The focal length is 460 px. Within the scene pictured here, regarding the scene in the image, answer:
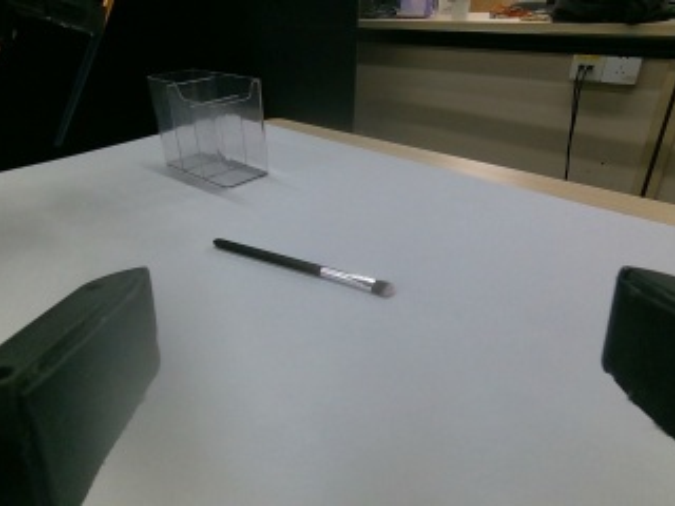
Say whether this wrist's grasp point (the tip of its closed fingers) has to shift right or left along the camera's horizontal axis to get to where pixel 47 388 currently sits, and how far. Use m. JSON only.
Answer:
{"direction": "left", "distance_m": 0.045}

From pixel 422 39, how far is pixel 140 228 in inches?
42.10

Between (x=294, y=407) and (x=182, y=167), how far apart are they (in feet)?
1.216

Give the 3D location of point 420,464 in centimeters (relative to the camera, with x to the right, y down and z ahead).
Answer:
(3.6, 9.1, 19.5)

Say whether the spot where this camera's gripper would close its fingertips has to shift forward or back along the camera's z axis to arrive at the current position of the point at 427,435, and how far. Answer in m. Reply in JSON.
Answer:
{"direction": "forward", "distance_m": 0.096}

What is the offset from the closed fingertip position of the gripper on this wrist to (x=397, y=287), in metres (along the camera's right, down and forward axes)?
(0.032, 0.017, 0.198)

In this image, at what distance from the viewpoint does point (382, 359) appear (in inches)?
9.95

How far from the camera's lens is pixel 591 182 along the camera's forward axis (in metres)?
1.440

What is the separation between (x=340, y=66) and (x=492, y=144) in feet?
1.970

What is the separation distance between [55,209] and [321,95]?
3.326 ft

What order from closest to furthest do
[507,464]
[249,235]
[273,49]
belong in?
[507,464]
[249,235]
[273,49]

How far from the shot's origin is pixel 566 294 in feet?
0.975

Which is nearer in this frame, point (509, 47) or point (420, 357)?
point (420, 357)

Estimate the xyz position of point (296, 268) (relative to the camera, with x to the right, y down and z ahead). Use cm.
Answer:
(-3.0, 1.1, 33.4)

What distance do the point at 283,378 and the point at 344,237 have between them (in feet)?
0.521

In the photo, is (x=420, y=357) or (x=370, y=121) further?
(x=370, y=121)

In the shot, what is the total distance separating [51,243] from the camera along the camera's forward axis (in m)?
0.384

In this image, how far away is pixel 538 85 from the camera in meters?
1.415

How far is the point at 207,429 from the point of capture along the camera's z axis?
21.6 cm

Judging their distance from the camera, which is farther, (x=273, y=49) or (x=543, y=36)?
(x=273, y=49)

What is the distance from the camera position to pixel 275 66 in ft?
3.850

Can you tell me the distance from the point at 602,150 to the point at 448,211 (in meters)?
1.233

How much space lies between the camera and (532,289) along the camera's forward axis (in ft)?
0.994

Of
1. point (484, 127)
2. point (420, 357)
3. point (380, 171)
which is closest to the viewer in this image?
point (420, 357)

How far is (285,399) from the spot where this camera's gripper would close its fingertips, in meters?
0.140

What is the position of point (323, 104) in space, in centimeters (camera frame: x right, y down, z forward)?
(-4.1, -44.2, 136.0)

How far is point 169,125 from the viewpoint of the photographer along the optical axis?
1.628 ft
